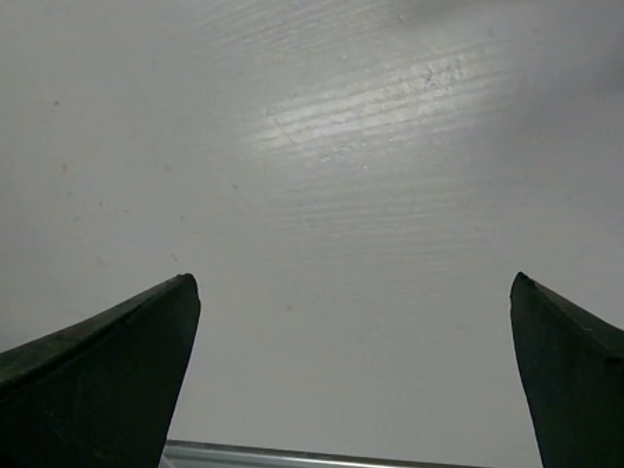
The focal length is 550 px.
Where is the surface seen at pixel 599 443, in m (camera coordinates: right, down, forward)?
(0.048, 0.035, 0.086)

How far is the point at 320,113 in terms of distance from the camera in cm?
23.5

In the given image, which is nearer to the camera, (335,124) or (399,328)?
(335,124)

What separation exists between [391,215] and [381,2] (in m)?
0.095

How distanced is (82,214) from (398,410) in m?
0.225

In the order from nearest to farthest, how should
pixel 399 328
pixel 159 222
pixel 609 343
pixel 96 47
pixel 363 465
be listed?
pixel 609 343 < pixel 96 47 < pixel 399 328 < pixel 159 222 < pixel 363 465

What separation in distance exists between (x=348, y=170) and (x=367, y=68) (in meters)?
0.049

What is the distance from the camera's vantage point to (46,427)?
3.42 inches

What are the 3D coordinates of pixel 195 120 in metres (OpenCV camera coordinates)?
(-0.055, -0.054, 0.265)

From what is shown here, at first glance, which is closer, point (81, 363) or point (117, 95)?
point (81, 363)

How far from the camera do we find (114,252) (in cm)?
35.3

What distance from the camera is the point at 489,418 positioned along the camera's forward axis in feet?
1.001

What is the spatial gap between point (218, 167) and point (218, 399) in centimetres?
20.2

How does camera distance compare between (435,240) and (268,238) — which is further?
(268,238)

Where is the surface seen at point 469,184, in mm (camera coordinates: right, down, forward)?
(66, -21, 225)

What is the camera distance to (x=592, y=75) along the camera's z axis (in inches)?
7.11

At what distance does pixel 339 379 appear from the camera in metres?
0.338

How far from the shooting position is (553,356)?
108mm

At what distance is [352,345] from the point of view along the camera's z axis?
0.315 metres

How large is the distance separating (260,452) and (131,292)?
0.538 feet

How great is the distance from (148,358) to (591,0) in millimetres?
170

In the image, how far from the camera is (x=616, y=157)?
193 mm

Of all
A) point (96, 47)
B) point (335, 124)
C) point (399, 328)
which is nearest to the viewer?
point (335, 124)
